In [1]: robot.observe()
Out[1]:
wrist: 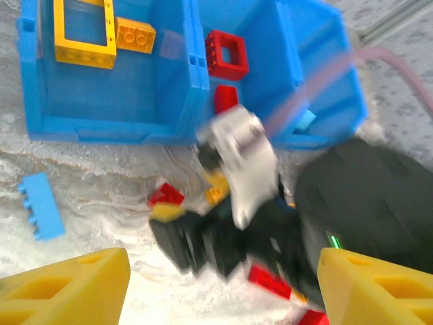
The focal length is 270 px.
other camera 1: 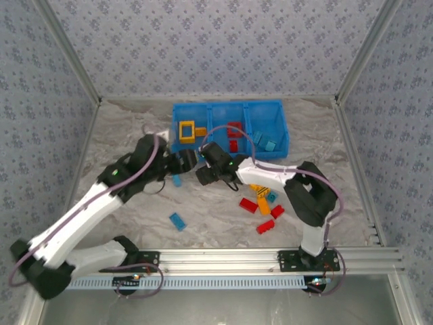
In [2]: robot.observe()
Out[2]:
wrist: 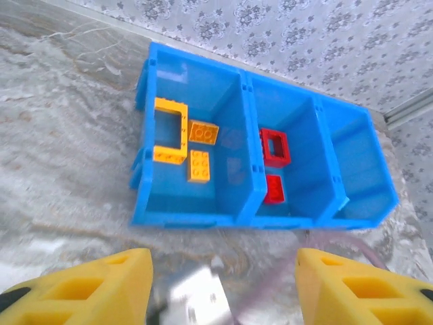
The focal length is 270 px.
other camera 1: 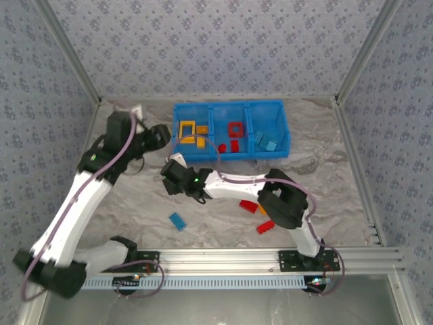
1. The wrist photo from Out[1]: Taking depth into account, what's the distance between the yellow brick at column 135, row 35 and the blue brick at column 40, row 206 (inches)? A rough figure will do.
9 inches
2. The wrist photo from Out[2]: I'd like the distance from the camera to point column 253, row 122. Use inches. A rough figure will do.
15 inches
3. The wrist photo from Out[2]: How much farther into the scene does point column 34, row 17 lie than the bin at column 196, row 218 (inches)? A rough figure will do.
3 inches
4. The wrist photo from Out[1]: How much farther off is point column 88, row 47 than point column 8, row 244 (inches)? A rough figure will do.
2 inches
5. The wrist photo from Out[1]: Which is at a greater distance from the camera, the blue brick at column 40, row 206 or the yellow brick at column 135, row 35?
the yellow brick
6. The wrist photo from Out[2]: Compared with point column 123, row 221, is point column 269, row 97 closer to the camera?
no
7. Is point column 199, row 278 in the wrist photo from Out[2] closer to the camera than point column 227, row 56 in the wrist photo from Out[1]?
yes
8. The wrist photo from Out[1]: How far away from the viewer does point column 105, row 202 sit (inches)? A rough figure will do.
12 inches
